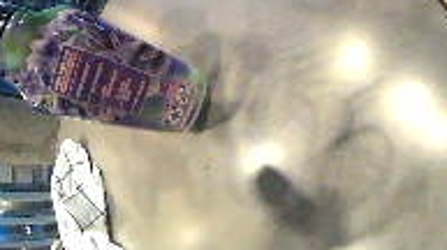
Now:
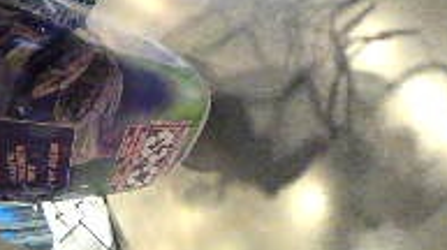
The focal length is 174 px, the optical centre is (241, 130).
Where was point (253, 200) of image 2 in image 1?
[183, 133]
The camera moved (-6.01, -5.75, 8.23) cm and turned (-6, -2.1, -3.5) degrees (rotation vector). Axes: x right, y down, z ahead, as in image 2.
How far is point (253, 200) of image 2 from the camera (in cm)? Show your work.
Same point in image 1: (183, 133)
Lens distortion: small
With the camera's turn undone = (183, 133) rotated by (6, 2.1, 3.5) degrees = (190, 111)
Parallax in y = 111 − 200 = -89 px
Pixels from centre = 111 − 130 = -19 px
Depth = (focal length × move down − pixels from centre × move ahead) / parallax = (174 × (-5.75) − (-19) × 8.23) / (-89) = (-1000.5 − (-156.37)) / (-89) = -844.13 / (-89) = 9.5 cm
